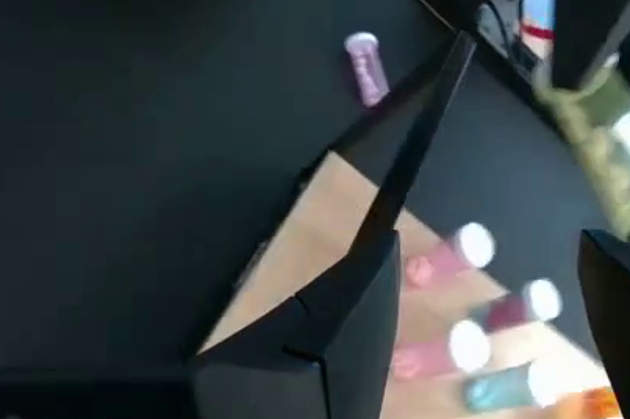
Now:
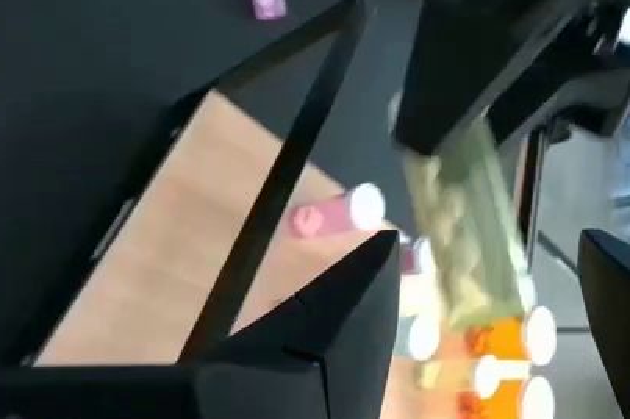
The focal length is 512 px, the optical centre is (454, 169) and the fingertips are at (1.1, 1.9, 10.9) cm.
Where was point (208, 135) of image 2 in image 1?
[328, 186]
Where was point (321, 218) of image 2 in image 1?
[431, 267]
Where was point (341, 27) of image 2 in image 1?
[439, 73]
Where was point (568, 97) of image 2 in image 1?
out of view
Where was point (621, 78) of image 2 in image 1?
out of view
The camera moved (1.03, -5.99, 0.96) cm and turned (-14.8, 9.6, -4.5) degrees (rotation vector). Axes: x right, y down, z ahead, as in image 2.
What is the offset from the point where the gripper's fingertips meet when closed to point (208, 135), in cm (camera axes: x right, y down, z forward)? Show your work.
Same point in image 1: (328, 186)
Lens distortion: small
With the camera's turn undone = (328, 186) rotated by (14.8, -9.6, 4.5) degrees = (231, 34)
Disparity in y = 34 - 135 = -101 px
Pixels from centre = 34 - 169 = -135 px
Depth = (focal length * move down - pixels from centre * move ahead) / disparity = (512 * (-5.99) - (-135) * 0.96) / (-101) = (-3066.88 - (-129.6)) / (-101) = -2937.28 / (-101) = 29.1 cm
Right of the camera = (x - centre x) * depth / focal length = (208 - 454) * 29.1 / 512 = -14.0 cm
Down from the camera = (y - centre y) * depth / focal length = (135 - 169) * 29.1 / 512 = -1.9 cm
From the fingertips = (right, down, depth) - fingertips = (-14.0, -1.9, 29.1) - (1.1, 1.9, 10.9) = (-15.1, -3.8, 18.2) cm
Between the fingers? no
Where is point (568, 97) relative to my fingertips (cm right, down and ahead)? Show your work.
Same point in image 1: out of view, so can't triangulate
Estimated depth: about 16.3 cm
Right of the camera = (x - centre x) * depth / focal length = (568 - 454) * 16.3 / 512 = 3.6 cm
Down from the camera = (y - centre y) * depth / focal length = (97 - 169) * 16.3 / 512 = -2.3 cm
From the fingertips = (right, down, depth) - fingertips = (3.6, -2.3, 16.3) - (1.1, 1.9, 10.9) = (2.5, -4.2, 5.4) cm
Between the fingers? no
